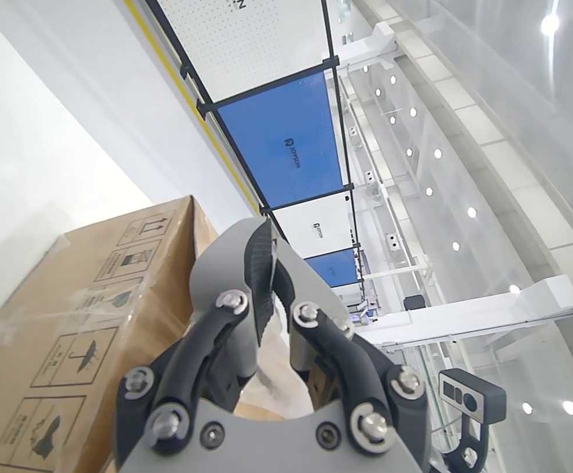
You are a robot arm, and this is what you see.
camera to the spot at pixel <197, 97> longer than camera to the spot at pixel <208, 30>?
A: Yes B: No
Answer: A
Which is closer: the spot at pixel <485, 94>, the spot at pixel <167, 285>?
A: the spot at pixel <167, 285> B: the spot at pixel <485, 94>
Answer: A
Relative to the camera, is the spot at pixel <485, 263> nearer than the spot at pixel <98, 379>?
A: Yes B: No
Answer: B
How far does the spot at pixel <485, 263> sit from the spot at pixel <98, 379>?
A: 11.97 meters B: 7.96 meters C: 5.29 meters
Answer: B
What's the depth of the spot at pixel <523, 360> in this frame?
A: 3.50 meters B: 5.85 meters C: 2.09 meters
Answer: B
